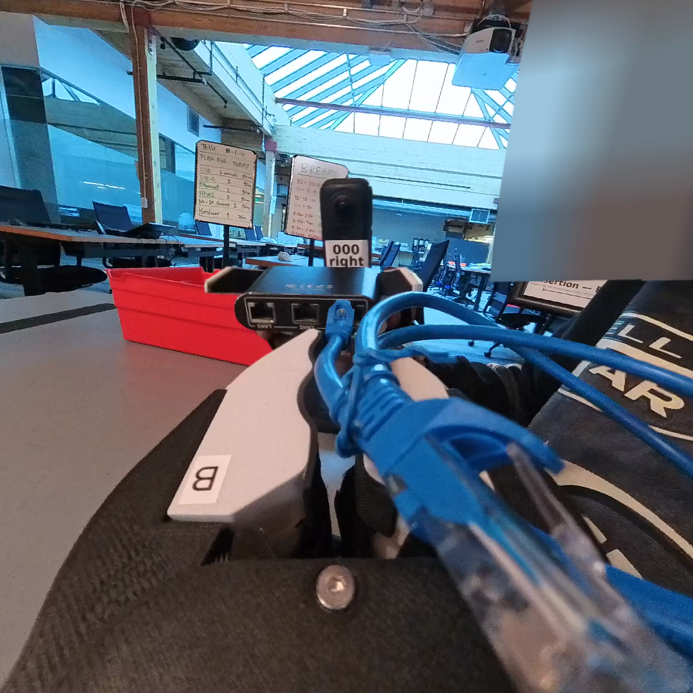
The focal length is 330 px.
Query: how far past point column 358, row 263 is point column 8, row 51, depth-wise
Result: Around 141.0 in, I think.
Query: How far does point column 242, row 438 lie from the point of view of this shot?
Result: Somewhere near 3.1 in.
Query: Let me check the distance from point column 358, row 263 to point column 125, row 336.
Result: Approximately 15.3 in.
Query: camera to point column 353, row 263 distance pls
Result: Its depth is about 12.1 in.
